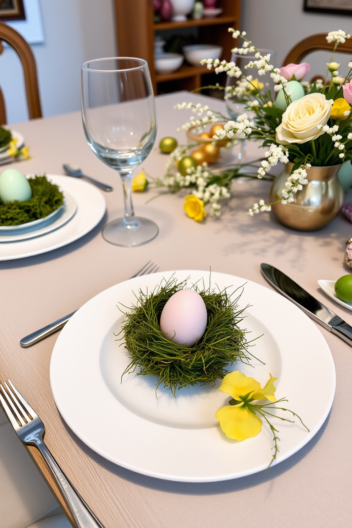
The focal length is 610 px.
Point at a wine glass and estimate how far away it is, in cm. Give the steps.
Pixel: (120, 131)
Endpoints: (113, 57), (132, 245)
Apparent span = √((132 - 113)² + (245 - 57)²) = 189 px
Actual span ≈ 22.5 cm
Depth = focal length × actual span / apparent span = 610 × 22.5 / 189 = 72.6 cm
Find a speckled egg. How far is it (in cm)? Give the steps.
Pixel: (184, 318)
Endpoints: (181, 344), (187, 289)
Apparent span = √((187 - 181)² + (344 - 289)²) = 55 px
Actual span ≈ 5.1 cm
Depth = focal length × actual span / apparent span = 610 × 5.1 / 55 = 56.6 cm
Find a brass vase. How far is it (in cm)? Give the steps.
Pixel: (309, 199)
Endpoints: (275, 215), (341, 184)
Apparent span = √((341 - 275)² + (215 - 184)²) = 73 px
Actual span ≈ 9.0 cm
Depth = focal length × actual span / apparent span = 610 × 9.0 / 73 = 75.2 cm
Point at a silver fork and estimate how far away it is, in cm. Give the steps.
Pixel: (66, 318)
Endpoints: (21, 346), (155, 264)
Apparent span = √((155 - 21)² + (346 - 264)²) = 157 px
Actual span ≈ 15.9 cm
Depth = focal length × actual span / apparent span = 610 × 15.9 / 157 = 61.8 cm
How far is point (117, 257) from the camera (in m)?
0.746
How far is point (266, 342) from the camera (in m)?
0.578
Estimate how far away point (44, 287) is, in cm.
69.0
